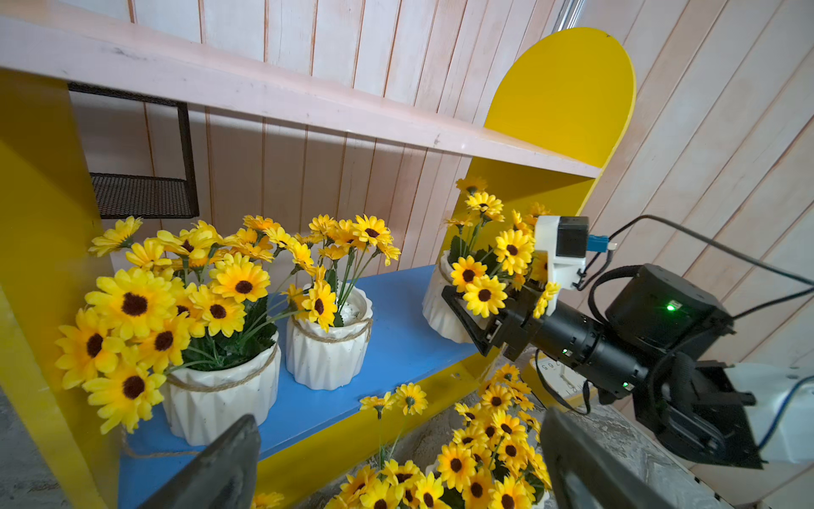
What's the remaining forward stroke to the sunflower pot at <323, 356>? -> 14.9 centimetres
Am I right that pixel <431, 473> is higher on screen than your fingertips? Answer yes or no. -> No
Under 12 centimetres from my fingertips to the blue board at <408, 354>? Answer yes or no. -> No
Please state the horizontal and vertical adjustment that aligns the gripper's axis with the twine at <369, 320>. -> 3.2 centimetres left, 9.9 centimetres down
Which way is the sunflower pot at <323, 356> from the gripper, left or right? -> Left
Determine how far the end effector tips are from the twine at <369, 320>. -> 20.6 centimetres
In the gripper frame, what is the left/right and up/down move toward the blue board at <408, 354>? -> 1.1 centimetres right, 18.6 centimetres down
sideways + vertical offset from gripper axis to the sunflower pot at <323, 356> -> 7.5 centimetres left, 11.7 centimetres down
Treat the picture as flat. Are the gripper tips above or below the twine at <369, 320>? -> Below
